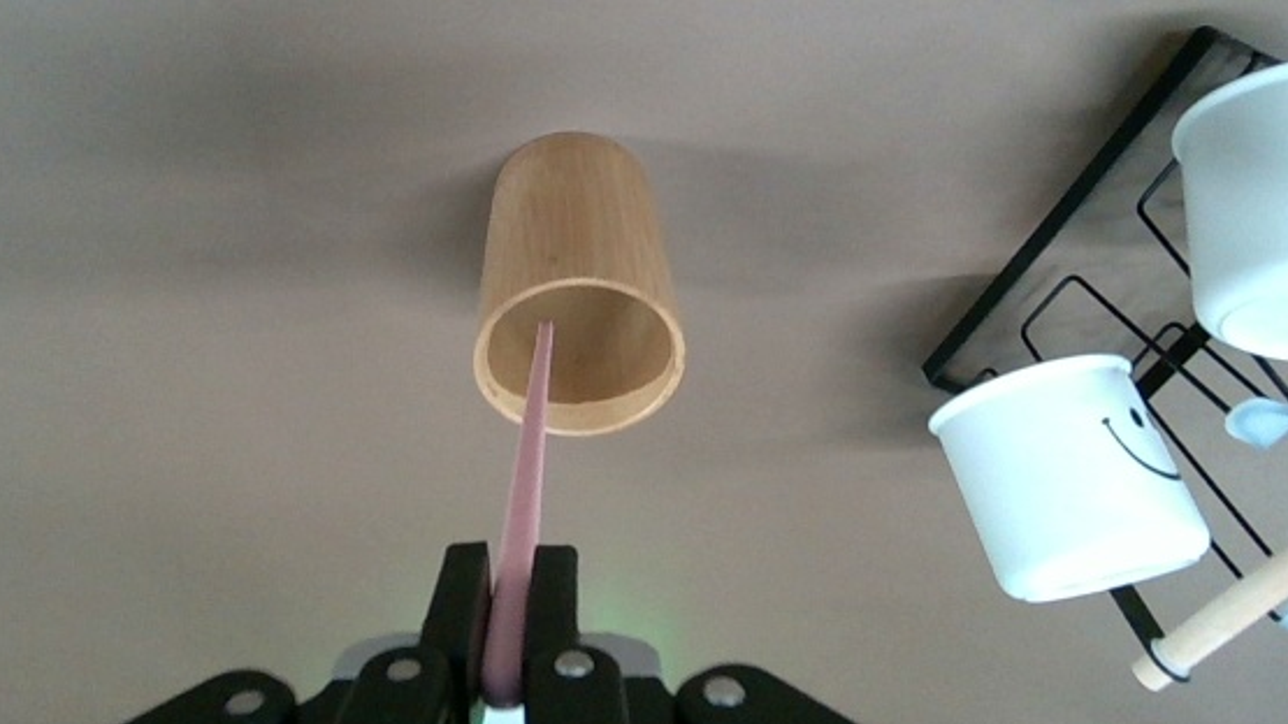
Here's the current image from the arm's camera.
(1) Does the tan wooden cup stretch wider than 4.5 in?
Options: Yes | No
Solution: No
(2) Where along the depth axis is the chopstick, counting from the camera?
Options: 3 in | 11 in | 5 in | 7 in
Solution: 7 in
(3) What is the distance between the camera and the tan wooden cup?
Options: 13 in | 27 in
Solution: 13 in
